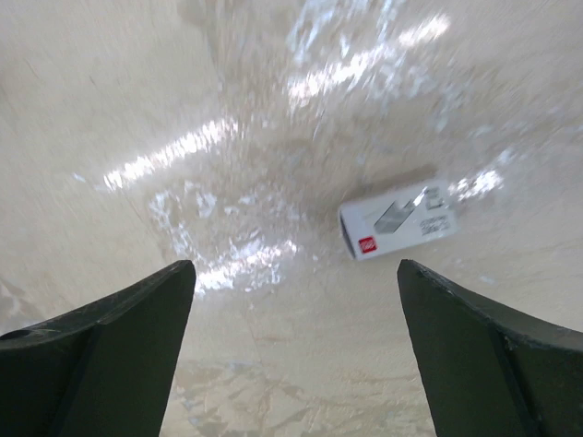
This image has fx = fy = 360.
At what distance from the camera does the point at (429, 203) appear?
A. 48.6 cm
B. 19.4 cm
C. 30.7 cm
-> B.
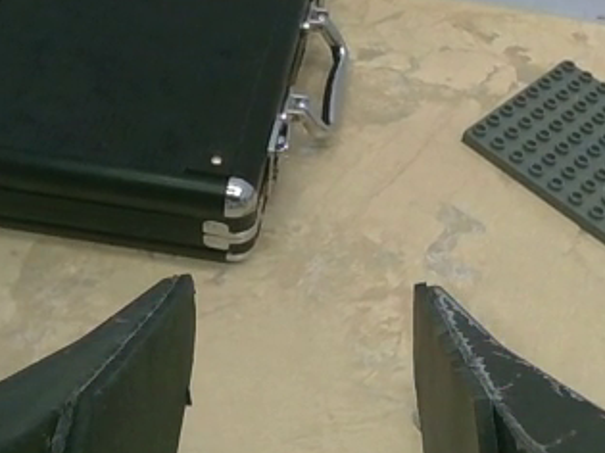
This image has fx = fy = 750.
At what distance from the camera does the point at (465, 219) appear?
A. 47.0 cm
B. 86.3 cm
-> A.
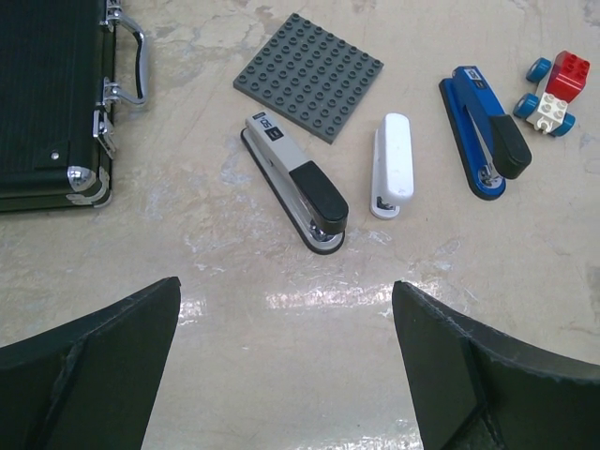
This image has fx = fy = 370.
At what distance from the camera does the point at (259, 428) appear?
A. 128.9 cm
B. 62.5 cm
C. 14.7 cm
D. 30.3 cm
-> D.
